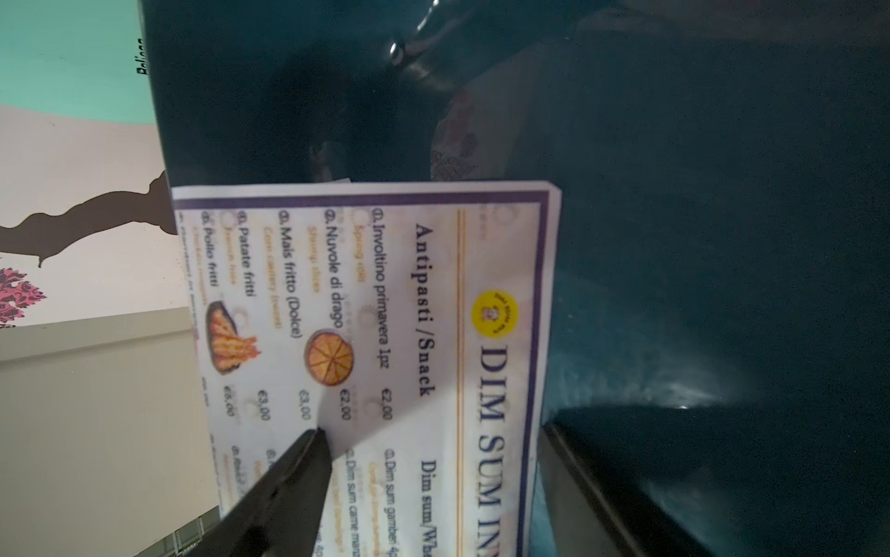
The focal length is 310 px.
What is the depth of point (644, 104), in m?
0.064
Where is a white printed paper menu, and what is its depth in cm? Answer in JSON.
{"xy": [372, 294], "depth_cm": 8.2}
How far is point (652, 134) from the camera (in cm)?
6.4
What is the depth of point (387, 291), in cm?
8.2
